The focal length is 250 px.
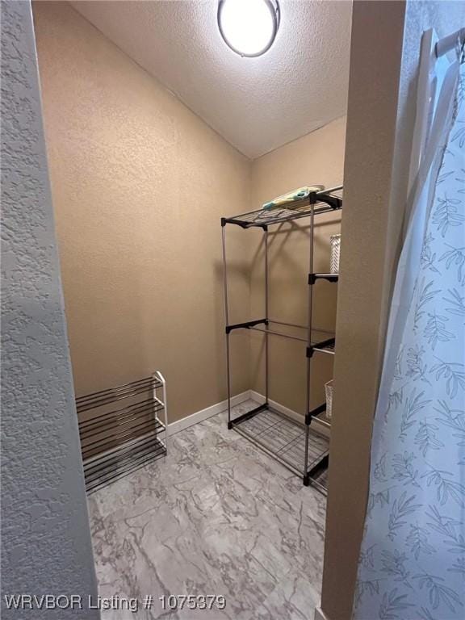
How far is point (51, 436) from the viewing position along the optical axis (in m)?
0.32

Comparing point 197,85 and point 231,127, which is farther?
point 231,127

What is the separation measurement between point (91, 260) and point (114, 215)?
29cm

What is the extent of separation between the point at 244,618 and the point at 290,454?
82cm

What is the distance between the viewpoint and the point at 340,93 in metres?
1.29

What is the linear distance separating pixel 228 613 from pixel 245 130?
2.44m

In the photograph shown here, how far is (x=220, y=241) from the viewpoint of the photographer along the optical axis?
1.90m

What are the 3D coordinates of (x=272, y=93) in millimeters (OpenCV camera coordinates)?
(220, -1194, 1356)

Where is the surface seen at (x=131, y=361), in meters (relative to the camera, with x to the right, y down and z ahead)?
(-0.64, 0.32, 1.56)

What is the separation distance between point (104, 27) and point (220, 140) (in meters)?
0.81

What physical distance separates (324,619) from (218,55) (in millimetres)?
2334

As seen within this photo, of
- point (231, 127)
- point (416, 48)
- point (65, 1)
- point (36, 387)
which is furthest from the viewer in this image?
point (231, 127)

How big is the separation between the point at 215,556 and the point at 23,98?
59.1 inches

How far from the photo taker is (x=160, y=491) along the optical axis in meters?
1.35

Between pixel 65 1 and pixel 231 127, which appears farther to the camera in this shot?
pixel 231 127

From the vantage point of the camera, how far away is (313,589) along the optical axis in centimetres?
93

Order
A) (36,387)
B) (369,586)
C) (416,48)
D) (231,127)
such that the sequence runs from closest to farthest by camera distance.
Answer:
(36,387)
(416,48)
(369,586)
(231,127)

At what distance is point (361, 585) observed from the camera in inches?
23.8

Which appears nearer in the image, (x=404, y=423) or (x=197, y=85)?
(x=404, y=423)

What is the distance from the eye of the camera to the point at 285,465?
59.2 inches

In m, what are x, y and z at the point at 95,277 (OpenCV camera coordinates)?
(-0.77, -0.18, 1.39)

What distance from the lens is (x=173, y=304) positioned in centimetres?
170

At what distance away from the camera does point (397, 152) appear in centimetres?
52
